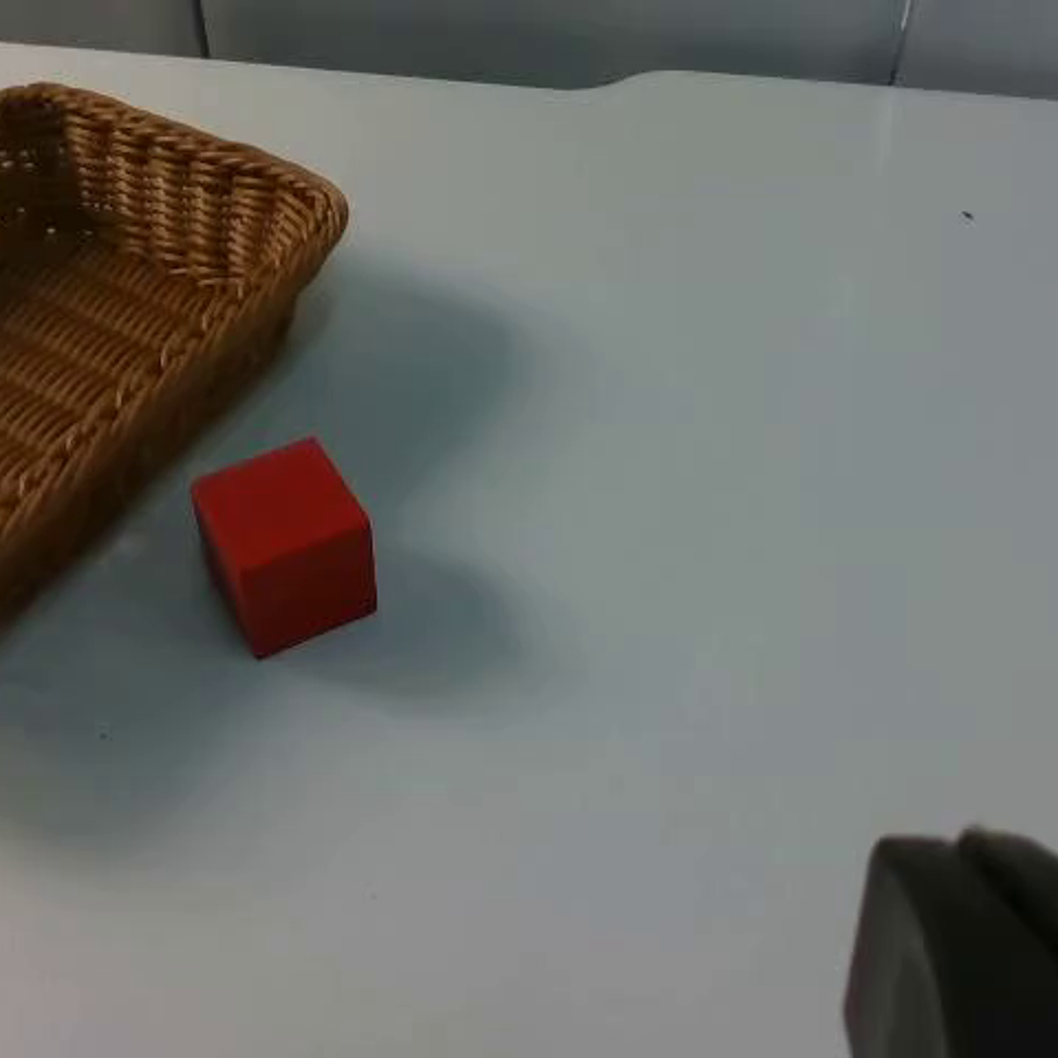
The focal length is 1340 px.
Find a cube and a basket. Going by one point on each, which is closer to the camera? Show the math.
Cube: at (285, 543), depth: about 45.5 cm
Basket: at (186, 168), depth: about 59.9 cm
Comparison: 45.5 < 59.9
Answer: cube
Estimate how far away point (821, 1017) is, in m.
0.403
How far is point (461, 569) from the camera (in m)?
0.520
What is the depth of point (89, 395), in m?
0.578
